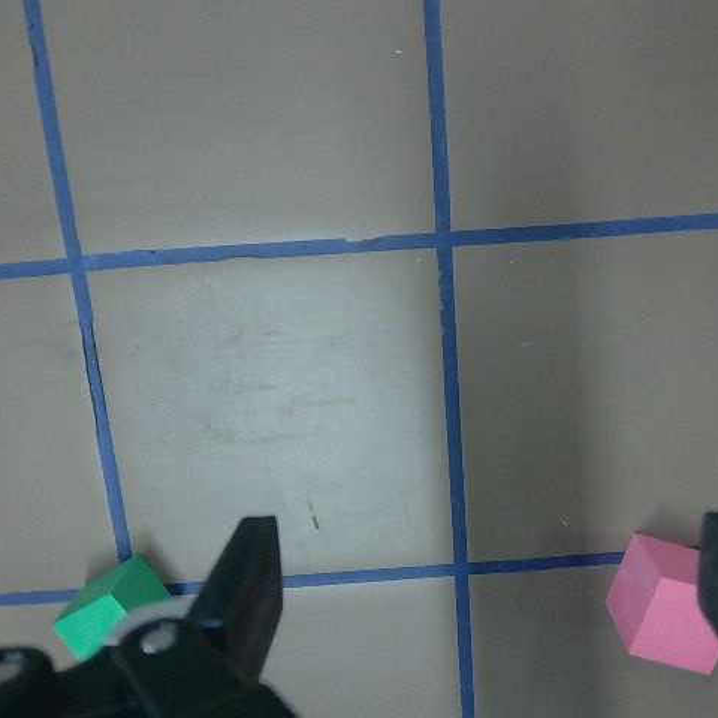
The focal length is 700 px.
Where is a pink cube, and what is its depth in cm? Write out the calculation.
Pixel: (666, 600)
Edge pixels: (653, 660), (686, 547)
Apparent size = sqrt((686 - 653)^2 + (660 - 547)^2) = 118 px
Physical size: about 8.1 cm
Distance = focal length * physical size / apparent size = 700 * 8.1 / 118 = 48.1 cm
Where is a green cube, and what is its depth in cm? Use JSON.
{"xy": [109, 606], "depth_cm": 45.6}
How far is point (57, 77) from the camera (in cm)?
42.8
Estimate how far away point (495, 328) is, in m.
0.471
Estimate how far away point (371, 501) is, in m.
0.497
